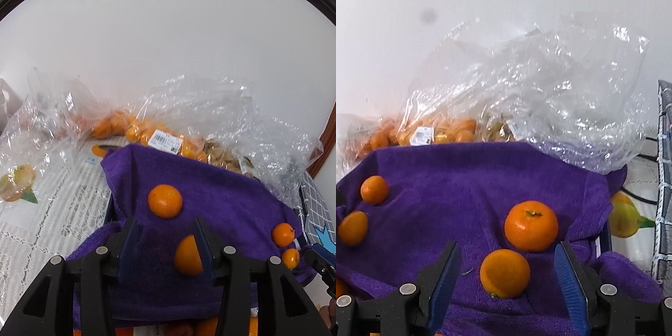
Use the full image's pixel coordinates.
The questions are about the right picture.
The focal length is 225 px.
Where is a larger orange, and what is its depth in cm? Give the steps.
Pixel: (532, 226)
Opposite edges: (507, 215), (556, 238)
Apparent size = √((556 − 507)² + (238 − 215)²) = 54 px
Actual size ≈ 4.2 cm
Distance from the camera = focal length × actual size ÷ apparent size = 225 × 4.2 ÷ 54 = 17.5 cm
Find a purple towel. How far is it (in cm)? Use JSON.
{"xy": [467, 196], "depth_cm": 24.8}
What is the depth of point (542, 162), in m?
0.25
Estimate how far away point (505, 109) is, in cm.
30.5
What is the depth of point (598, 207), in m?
0.17
